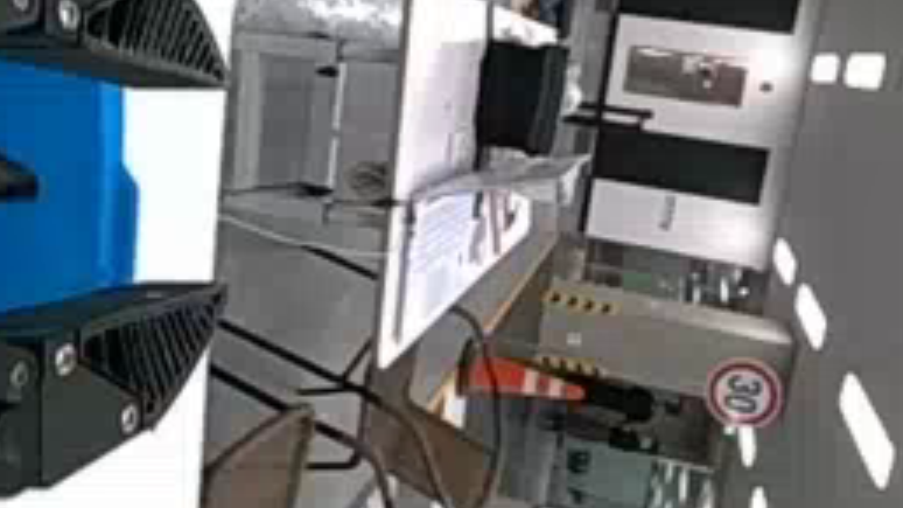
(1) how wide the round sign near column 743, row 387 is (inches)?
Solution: 18.4
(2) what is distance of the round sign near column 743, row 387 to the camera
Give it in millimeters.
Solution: 4969
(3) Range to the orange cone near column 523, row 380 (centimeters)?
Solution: 498.8
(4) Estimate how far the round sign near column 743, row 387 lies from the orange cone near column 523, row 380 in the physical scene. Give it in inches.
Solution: 57.1
